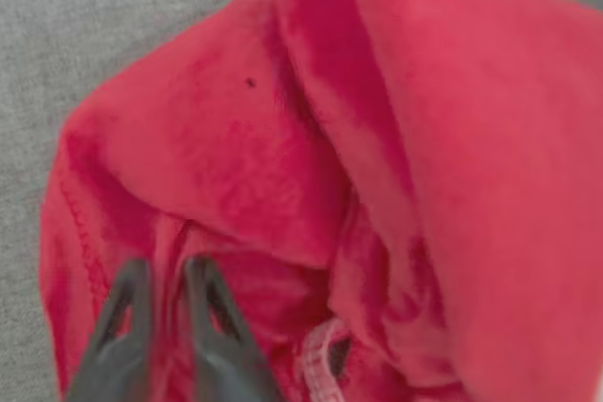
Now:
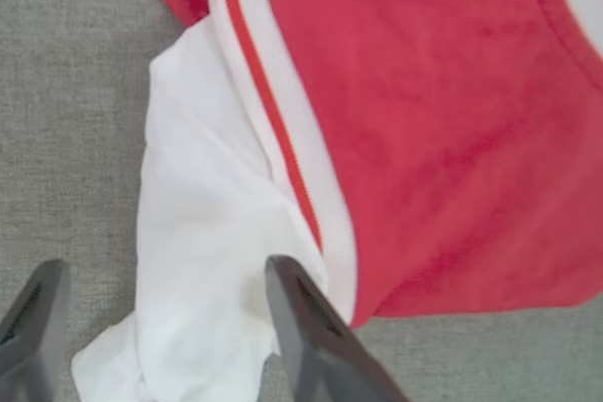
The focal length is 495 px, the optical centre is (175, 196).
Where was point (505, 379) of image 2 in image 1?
out of view
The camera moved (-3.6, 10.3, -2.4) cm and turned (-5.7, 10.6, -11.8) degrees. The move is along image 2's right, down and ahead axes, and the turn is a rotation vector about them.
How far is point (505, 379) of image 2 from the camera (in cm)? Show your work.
In image 1: out of view, so can't triangulate
Depth by eye ≈ 19.7 cm
